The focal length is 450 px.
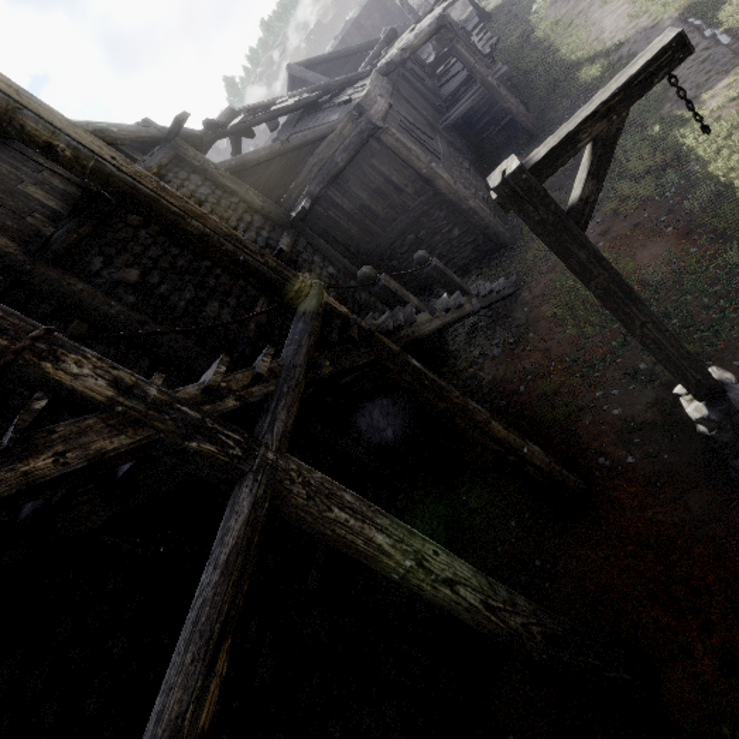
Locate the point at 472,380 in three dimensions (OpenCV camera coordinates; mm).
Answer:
(2254, 232, 10255)

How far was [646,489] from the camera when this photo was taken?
6519 mm

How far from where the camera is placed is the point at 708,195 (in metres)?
8.55

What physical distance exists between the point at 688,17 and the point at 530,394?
11513mm

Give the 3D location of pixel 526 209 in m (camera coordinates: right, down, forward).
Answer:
(1.32, -1.36, 3.87)

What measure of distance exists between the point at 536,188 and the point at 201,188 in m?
7.01

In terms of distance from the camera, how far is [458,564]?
415cm

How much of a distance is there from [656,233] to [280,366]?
8395 millimetres

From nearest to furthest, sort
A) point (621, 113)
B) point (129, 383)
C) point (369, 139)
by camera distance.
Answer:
point (129, 383), point (621, 113), point (369, 139)

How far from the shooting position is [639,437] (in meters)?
7.01

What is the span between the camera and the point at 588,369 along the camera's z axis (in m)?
8.32

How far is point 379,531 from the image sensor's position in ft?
12.3

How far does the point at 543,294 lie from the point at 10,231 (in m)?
9.88

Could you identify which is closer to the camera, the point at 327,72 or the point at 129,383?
the point at 129,383

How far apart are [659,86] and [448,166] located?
17.1ft

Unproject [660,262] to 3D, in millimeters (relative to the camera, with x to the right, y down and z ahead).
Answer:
(5276, -1978, 8570)

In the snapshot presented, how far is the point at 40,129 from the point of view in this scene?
3740mm

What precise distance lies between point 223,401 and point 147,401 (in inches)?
24.8

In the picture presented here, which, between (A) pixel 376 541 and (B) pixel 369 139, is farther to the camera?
(B) pixel 369 139

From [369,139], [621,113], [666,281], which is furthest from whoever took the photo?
[369,139]

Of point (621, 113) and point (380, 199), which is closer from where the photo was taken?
point (621, 113)

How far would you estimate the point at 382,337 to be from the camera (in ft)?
18.1

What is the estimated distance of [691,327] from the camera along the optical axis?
7394 millimetres
